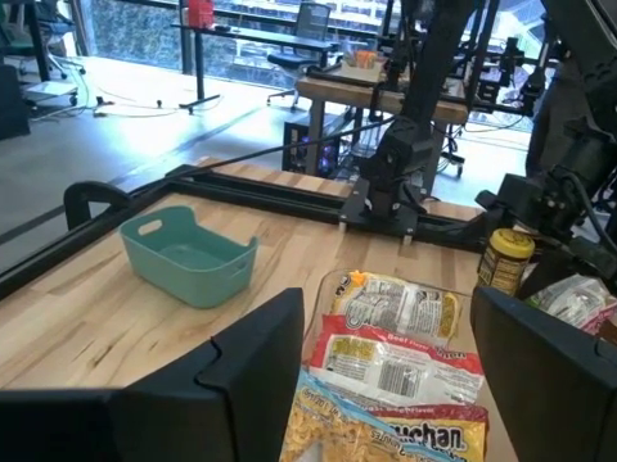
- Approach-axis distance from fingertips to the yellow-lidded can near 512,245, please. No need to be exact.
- 35 cm
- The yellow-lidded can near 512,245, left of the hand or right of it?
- right
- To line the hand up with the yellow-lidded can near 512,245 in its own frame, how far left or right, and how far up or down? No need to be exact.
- right: 17 cm / down: 12 cm
